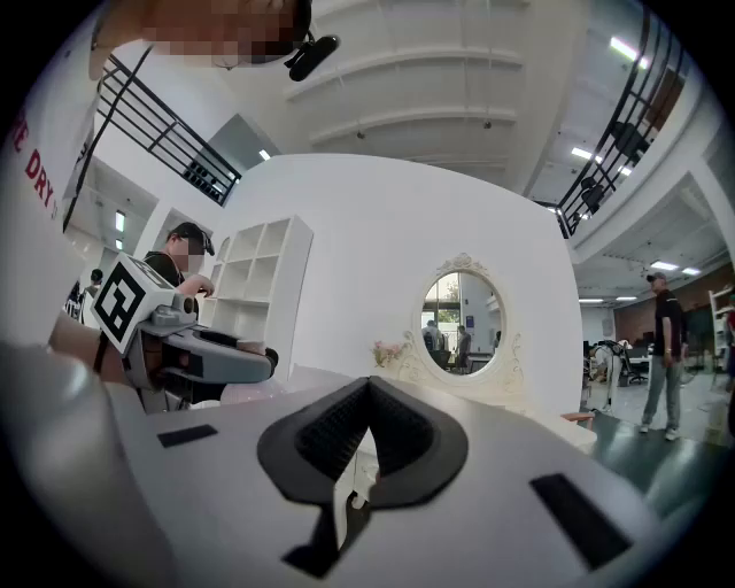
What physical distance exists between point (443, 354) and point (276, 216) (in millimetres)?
1969

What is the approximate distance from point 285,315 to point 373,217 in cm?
94.1

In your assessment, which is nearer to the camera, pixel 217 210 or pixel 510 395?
pixel 510 395

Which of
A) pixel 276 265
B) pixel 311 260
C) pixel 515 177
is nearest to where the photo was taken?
pixel 276 265

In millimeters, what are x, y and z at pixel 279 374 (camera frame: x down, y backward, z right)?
(554, -1020, -594)

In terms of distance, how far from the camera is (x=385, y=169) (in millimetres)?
1374

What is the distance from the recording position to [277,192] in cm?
181.5

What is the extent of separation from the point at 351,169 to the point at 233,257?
1.389 meters

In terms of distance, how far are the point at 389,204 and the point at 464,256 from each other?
2.231 feet

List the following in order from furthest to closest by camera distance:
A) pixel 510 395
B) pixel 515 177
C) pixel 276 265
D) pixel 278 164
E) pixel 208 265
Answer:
pixel 515 177
pixel 278 164
pixel 208 265
pixel 276 265
pixel 510 395

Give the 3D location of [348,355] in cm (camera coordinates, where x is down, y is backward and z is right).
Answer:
(38.3, -100.7, -12.2)

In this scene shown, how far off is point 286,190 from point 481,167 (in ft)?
14.767

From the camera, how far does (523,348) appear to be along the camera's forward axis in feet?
2.322

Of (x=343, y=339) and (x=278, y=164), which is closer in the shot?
(x=343, y=339)

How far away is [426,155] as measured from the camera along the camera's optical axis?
347.4 centimetres

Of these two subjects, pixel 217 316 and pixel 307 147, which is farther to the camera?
pixel 307 147

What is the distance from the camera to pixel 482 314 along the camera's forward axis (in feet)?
2.851

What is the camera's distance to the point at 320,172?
165.2 cm

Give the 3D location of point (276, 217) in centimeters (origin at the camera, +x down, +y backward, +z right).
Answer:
(-79.5, -164.0, -98.6)

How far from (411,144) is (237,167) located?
3.907 meters

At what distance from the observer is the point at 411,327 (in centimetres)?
92.0

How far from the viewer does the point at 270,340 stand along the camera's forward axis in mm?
962

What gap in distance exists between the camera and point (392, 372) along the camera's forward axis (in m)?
0.888
